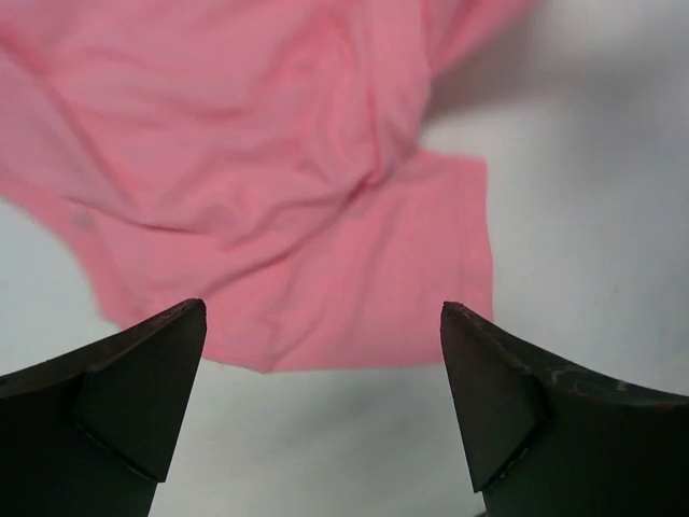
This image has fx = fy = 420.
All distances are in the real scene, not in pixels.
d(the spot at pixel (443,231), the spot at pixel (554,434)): 29.6 cm
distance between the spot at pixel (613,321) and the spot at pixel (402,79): 27.4 cm
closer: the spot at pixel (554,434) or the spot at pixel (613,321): the spot at pixel (554,434)
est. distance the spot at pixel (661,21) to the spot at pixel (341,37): 28.4 cm
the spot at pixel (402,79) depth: 36.3 cm
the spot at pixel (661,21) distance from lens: 37.2 cm
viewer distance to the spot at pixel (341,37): 36.5 cm
